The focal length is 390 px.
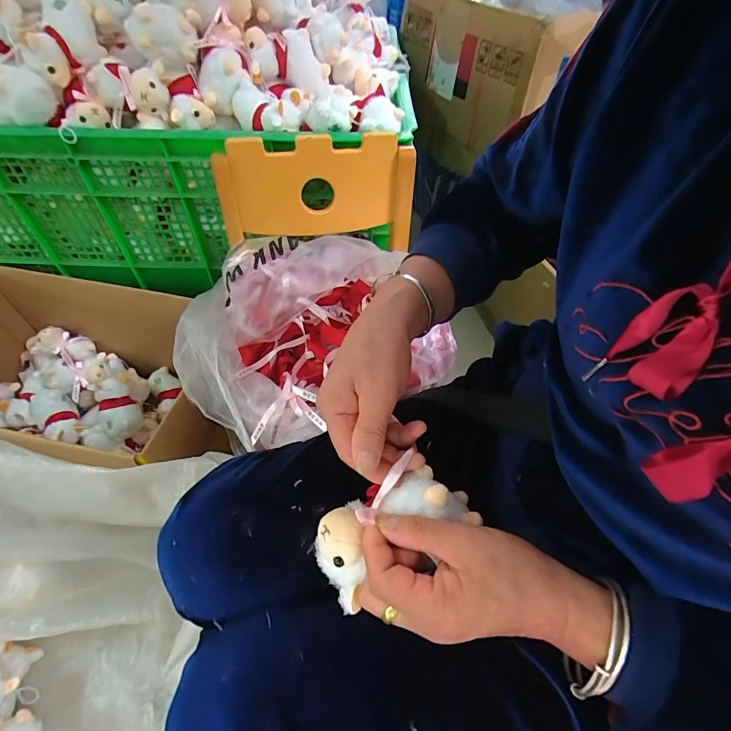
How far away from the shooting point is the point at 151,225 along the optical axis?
68.2 centimetres

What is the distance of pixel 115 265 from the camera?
74.1cm

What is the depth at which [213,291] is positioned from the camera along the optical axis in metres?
0.629

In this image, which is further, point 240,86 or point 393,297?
point 240,86

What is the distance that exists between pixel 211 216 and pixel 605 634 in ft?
2.377

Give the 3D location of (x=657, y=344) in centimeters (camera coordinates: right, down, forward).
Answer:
(15.6, -1.1, 21.0)

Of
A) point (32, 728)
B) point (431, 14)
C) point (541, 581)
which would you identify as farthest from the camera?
point (431, 14)

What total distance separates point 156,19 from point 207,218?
0.256 m

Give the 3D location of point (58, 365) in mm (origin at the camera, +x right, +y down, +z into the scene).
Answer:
(-586, -1, 750)

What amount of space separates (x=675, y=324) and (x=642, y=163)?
0.323ft

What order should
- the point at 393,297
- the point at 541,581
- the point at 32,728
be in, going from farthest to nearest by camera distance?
the point at 32,728 > the point at 393,297 > the point at 541,581

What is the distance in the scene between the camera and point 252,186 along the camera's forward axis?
1.807ft

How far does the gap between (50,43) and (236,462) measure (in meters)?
0.604

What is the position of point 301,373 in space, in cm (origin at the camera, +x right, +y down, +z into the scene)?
(-9.4, 1.1, 57.6)

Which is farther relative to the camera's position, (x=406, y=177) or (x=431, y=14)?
(x=431, y=14)

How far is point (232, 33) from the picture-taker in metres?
0.577

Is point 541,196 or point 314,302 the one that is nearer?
point 541,196

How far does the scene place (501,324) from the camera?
0.484 m

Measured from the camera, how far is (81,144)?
21.92 inches

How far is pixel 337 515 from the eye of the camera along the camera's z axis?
0.932 ft

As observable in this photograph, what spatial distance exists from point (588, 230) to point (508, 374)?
6.40 inches

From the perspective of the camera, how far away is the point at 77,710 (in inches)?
22.67

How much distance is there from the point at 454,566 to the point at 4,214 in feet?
2.834
